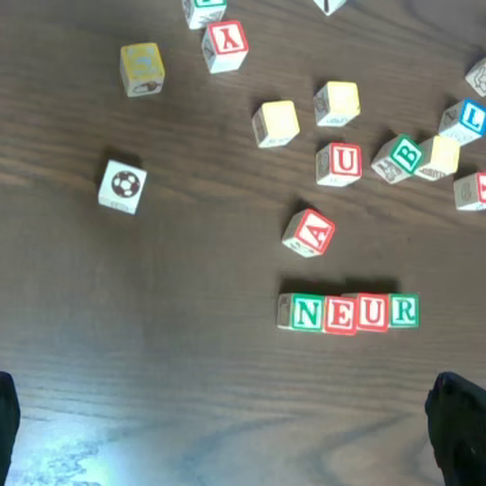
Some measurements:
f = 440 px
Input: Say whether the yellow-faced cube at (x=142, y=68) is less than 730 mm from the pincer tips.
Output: yes
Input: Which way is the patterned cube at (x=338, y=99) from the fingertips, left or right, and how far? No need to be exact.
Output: right 11 cm
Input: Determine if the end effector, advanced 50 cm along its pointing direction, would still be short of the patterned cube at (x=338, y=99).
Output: no
